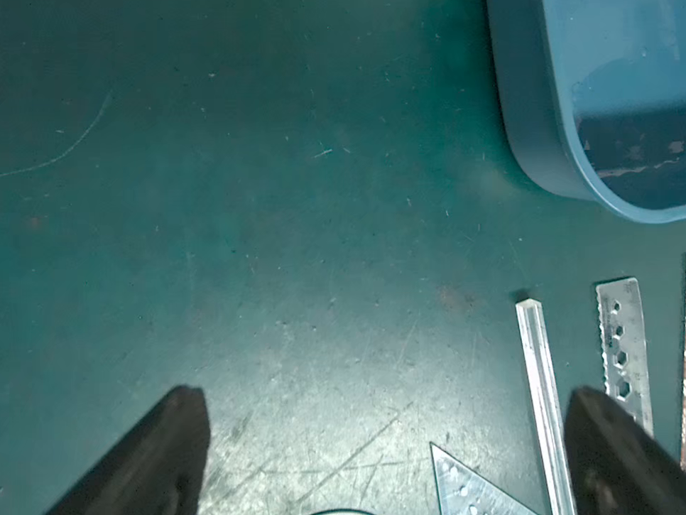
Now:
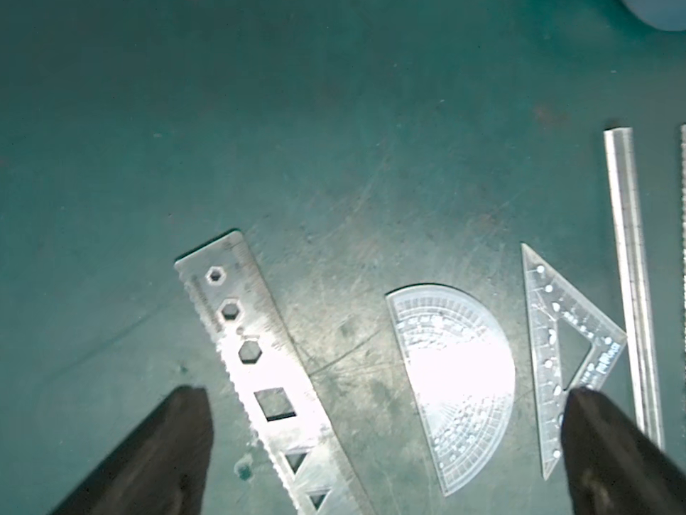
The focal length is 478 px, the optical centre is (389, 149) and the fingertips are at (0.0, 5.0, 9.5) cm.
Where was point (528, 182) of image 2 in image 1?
[436, 373]
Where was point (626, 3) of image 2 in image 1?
[526, 172]
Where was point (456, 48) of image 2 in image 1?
[348, 239]
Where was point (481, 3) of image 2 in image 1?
[373, 186]
